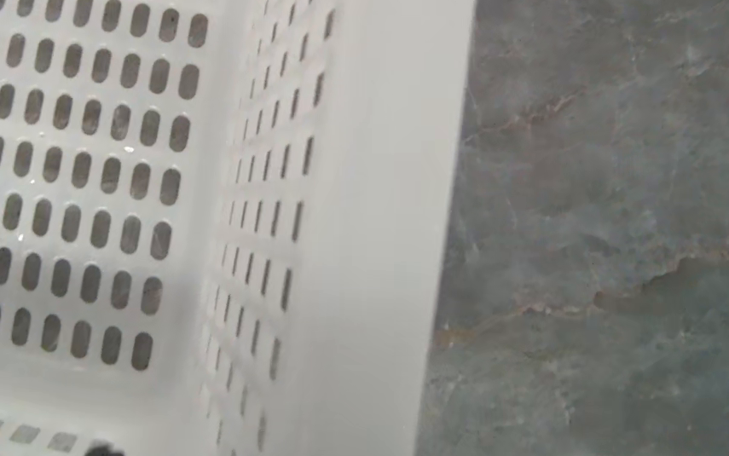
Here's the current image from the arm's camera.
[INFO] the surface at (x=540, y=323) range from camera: 7.9 inches
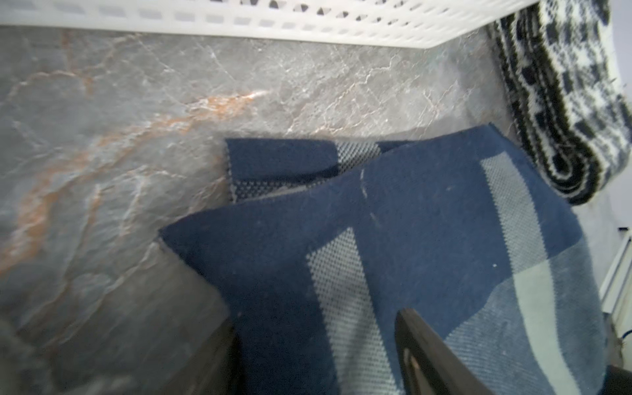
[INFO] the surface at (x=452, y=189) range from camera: 5.5 inches
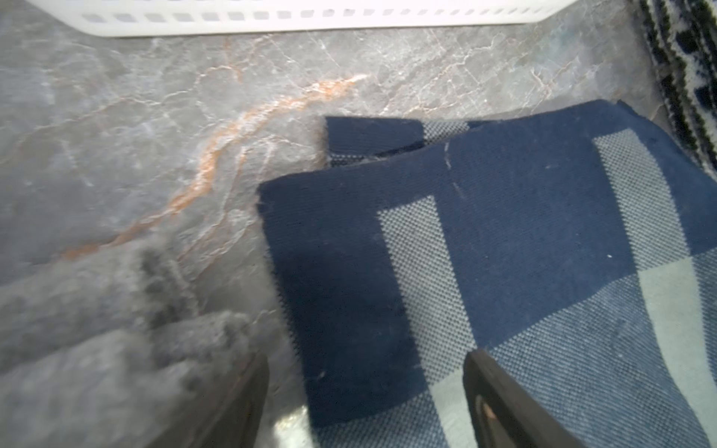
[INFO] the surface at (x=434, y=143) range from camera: 5.7 inches
